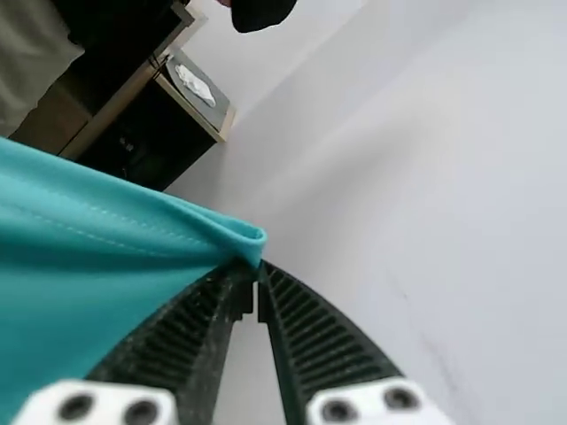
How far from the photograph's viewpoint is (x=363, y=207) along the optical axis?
791mm

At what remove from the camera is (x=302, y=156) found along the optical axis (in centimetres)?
98.6

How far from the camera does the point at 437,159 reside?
731mm

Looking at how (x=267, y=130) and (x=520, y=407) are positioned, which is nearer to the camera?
(x=520, y=407)

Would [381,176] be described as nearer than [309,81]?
Yes

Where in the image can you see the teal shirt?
(79, 265)

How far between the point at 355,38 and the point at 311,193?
44.8 centimetres

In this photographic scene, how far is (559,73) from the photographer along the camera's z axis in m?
0.65

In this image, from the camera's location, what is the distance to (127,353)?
0.286 feet

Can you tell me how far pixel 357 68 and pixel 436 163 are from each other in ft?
1.29

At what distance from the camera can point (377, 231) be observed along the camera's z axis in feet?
2.42

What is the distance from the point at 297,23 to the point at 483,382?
39.34 inches

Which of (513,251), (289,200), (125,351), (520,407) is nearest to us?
(125,351)

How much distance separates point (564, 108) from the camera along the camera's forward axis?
615 millimetres

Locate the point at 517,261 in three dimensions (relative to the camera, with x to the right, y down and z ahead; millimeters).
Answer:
(320, 72, 540)

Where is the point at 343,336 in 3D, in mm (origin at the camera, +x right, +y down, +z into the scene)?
(15, 31, 95)

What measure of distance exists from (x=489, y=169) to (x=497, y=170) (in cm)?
1.3

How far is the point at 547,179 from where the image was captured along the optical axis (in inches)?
22.67
